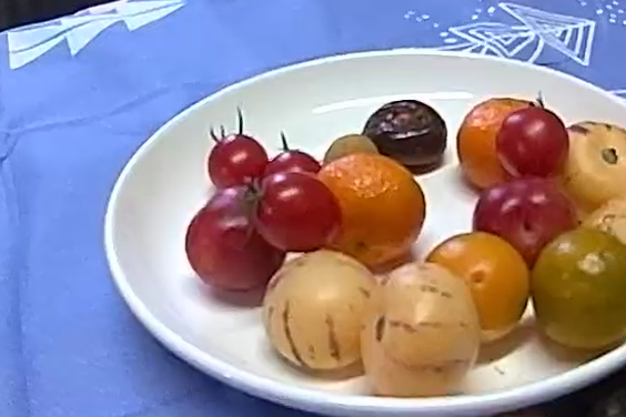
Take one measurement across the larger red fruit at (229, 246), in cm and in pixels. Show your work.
Physical span ≈ 3.8 cm
Opposite edges: (208, 203), (253, 293)
Span in the image = √((253 - 208)² + (293 - 203)²) = 101 px
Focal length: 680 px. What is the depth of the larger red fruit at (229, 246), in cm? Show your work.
Distance = focal length × physical span / span in the image = 680 × 3.8 / 101 = 25.6 cm
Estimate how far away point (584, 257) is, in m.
0.207
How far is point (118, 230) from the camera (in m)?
0.266
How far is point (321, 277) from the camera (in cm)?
22.1
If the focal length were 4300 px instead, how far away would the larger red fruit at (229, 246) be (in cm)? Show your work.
Distance = focal length × physical span / span in the image = 4300 × 3.8 / 101 = 161.8 cm
